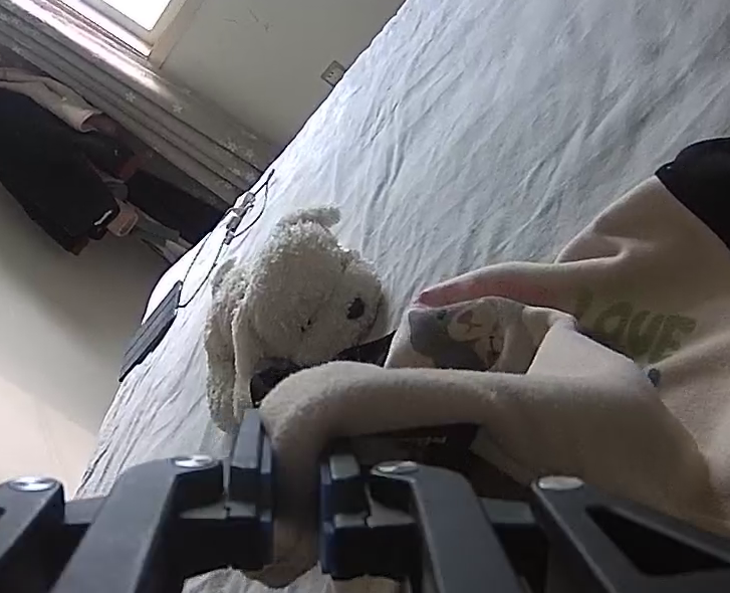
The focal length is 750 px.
the spot at (410, 502) camera range (cm) = 9.3
camera range to the spot at (650, 149) (cm) = 44.9
the spot at (13, 167) z-depth (cm) = 248.5
